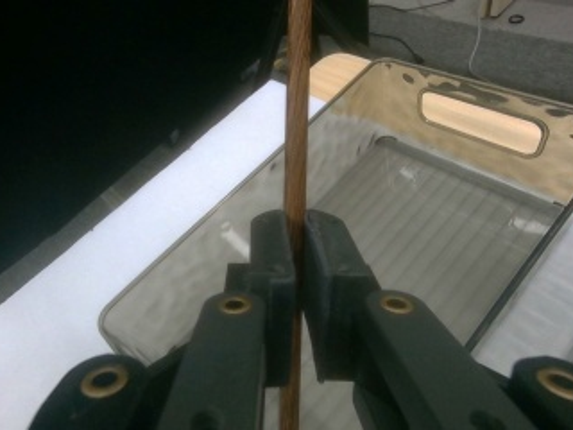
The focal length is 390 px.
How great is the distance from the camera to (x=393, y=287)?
260mm

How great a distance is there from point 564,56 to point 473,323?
1.354 m

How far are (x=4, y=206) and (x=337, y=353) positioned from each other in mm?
1158

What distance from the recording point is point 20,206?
38.95 inches

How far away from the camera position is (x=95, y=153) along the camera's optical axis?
1.032 meters

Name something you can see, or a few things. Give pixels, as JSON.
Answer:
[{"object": "bin", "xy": [507, 269]}, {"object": "chopstick", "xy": [294, 135]}]

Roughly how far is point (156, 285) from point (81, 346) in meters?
0.113

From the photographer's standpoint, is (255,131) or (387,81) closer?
(387,81)

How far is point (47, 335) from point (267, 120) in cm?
27.8

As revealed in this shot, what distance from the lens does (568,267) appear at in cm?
24.5

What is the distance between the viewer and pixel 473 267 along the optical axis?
10.08 inches

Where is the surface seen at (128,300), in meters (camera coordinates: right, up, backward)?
(-0.092, -0.049, -0.219)

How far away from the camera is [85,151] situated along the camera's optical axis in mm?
1008

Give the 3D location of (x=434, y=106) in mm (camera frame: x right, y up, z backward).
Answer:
(108, 80, -295)

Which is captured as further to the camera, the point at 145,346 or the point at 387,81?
the point at 387,81

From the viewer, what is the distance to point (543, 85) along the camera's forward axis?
1197 mm

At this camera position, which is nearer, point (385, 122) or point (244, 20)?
point (385, 122)

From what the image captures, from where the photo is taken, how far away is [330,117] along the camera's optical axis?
0.279m
